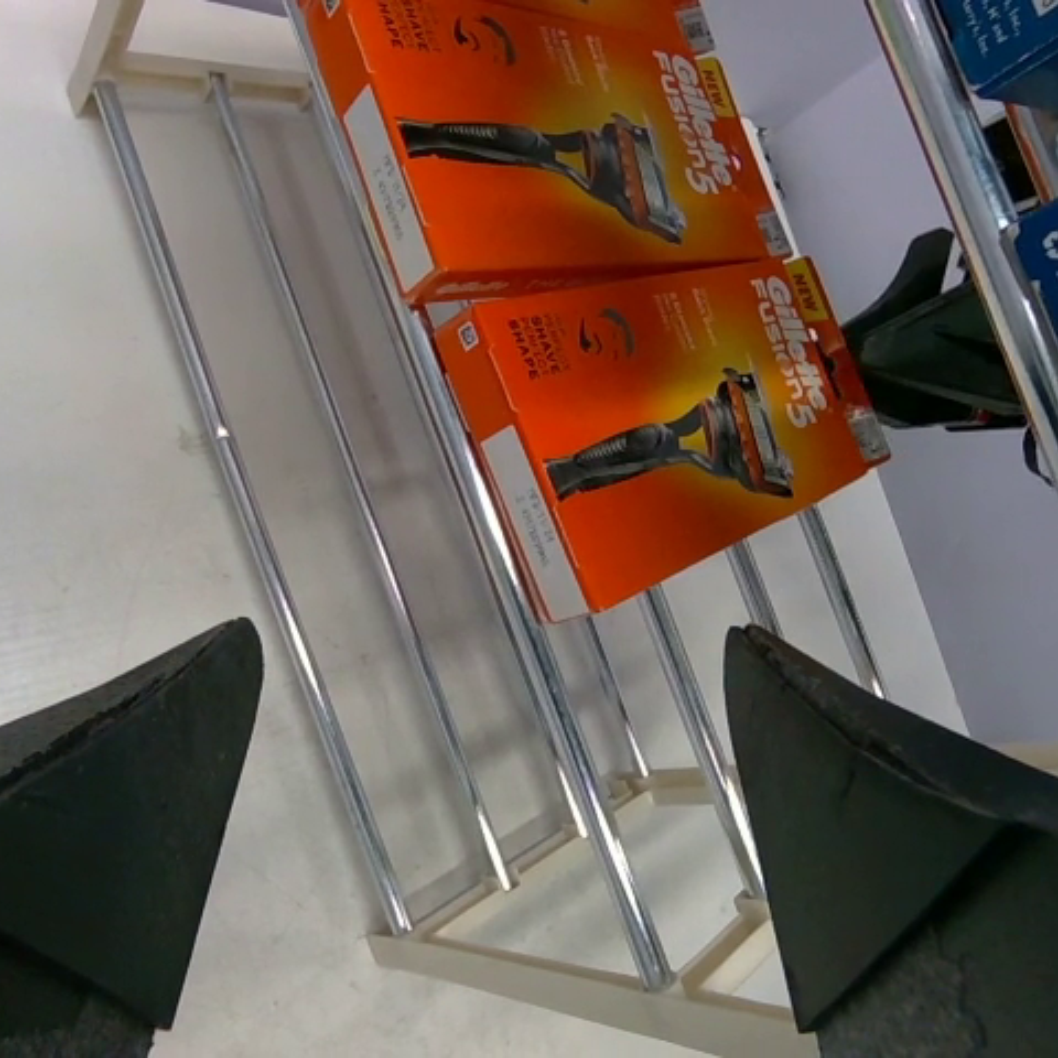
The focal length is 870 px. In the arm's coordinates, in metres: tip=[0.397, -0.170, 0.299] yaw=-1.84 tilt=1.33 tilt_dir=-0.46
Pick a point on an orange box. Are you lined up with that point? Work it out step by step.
Orange box: at (541, 153)
Where the gripper would land if lowered straight down: (113, 774)
Error right in the image: about 0.052 m
Error up in the image: about 0.188 m
Image right, in the arm's axes = (cos(yaw), sin(yaw)) = (cos(-1.84), sin(-1.84)) = (-0.266, -0.964)
Image up, in the arm's axes = (-sin(yaw), cos(yaw)) = (0.964, -0.266)
Move = error right * image right + error up * image up = 0.052 * (-0.266, -0.964) + 0.188 * (0.964, -0.266) = (0.167, -0.100) m
Target = tip + move = (0.397, -0.170) + (0.167, -0.100) = (0.564, -0.270) m
Length of the move = sqrt(0.167^2 + (-0.100)^2) = 0.195 m
Lined up (within 0.02 m)? 0.195 >= 0.02, so no
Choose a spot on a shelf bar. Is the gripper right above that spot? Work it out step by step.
Shelf bar: at (128, 164)
Where the gripper would land if lowered straight down: (113, 774)
Error right in the image: about -0.048 m
Error up in the image: about 0.282 m
Image right, in the arm's axes = (cos(yaw), sin(yaw)) = (cos(-1.84), sin(-1.84)) = (-0.266, -0.964)
Image up, in the arm's axes = (-sin(yaw), cos(yaw)) = (0.964, -0.266)
Move = error right * image right + error up * image up = -0.048 * (-0.266, -0.964) + 0.282 * (0.964, -0.266) = (0.285, -0.029) m
Target = tip + move = (0.397, -0.170) + (0.285, -0.029) = (0.682, -0.199) m
Length of the move = sqrt(0.285^2 + (-0.029)^2) = 0.286 m
Lined up (within 0.02 m)? 0.286 >= 0.02, so no
